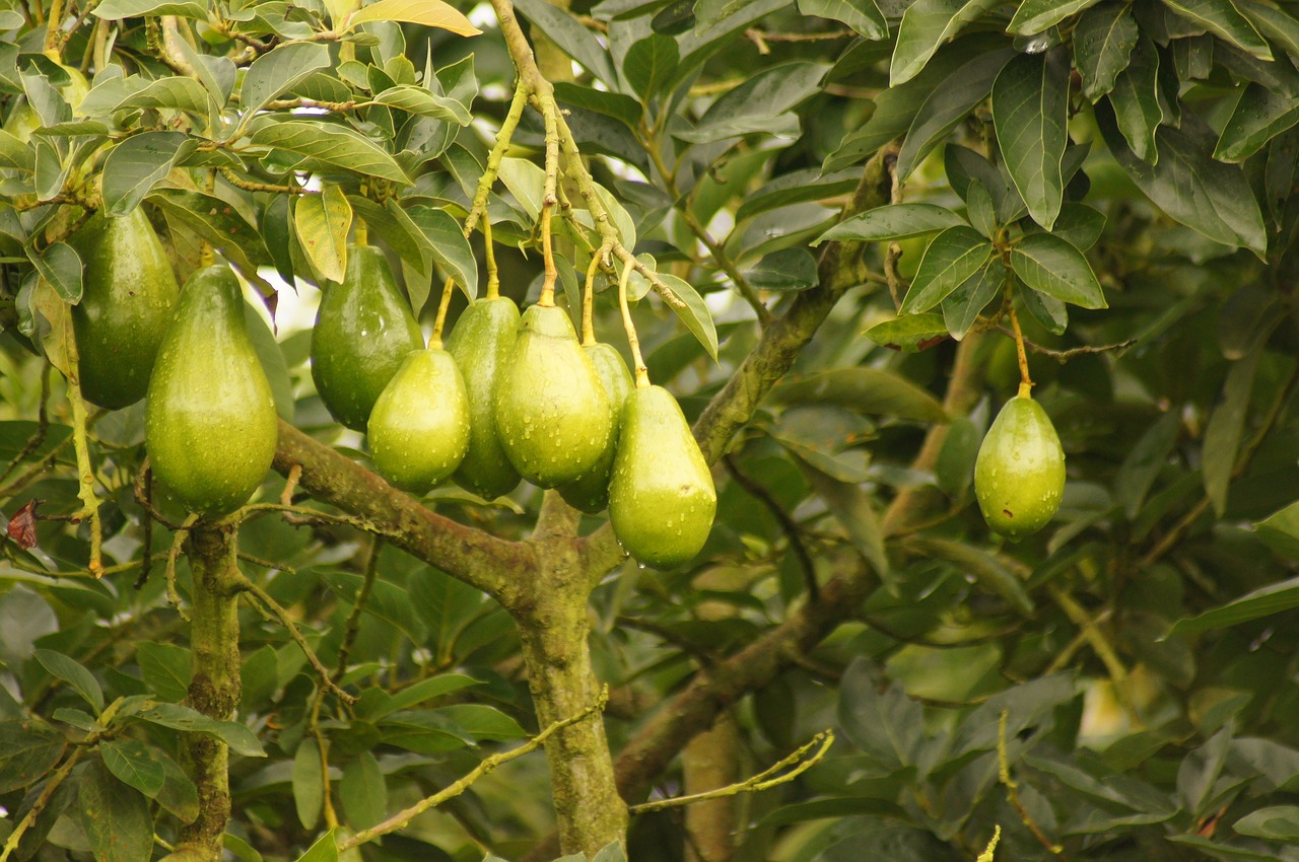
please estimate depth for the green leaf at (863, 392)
145.5 centimetres
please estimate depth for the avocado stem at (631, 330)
97.8 centimetres
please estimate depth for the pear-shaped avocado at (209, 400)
99.4 centimetres
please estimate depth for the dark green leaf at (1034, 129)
109.0 centimetres
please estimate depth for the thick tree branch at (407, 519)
114.9 centimetres
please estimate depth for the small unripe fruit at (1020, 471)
111.8 centimetres
